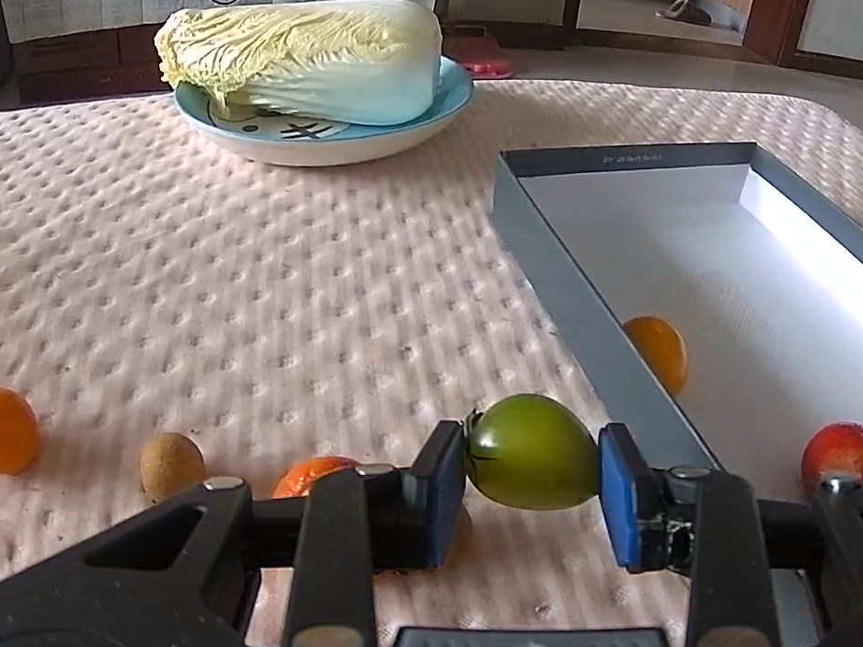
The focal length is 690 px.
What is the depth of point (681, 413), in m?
0.212
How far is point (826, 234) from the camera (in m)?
0.361
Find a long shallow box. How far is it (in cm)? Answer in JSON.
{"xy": [591, 291], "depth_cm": 26.2}
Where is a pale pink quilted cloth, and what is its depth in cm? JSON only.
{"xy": [186, 271], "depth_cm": 30.1}
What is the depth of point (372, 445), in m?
0.238
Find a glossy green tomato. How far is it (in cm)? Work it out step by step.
Location: (530, 454)
Edge pixels: (532, 394), (532, 510)
Apparent span = 510 - 394 = 116 px
True span ≈ 2.6 cm
Distance = focal length · true span / apparent span = 690 · 2.6 / 116 = 15.5 cm
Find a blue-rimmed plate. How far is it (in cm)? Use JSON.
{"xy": [454, 98], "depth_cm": 44.4}
